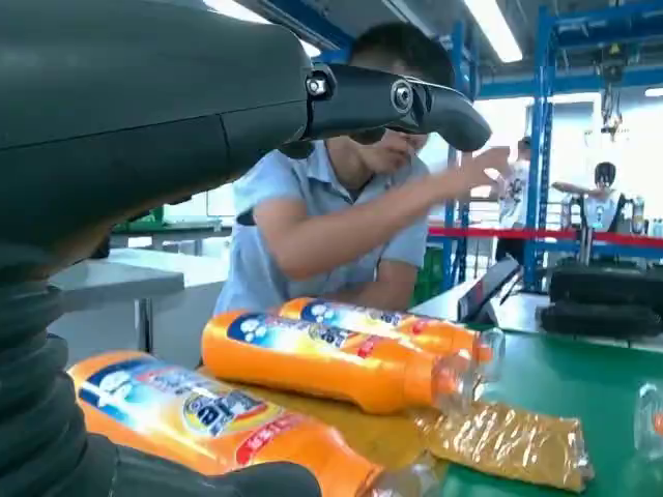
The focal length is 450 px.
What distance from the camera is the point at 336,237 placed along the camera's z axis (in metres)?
0.612

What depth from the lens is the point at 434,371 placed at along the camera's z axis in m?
0.412

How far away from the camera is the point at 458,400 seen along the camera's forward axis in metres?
0.412

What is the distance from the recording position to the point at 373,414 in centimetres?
43.0

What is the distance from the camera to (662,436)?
12.60 inches

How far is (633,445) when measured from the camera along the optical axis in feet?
1.180

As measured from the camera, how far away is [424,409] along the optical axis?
0.426m
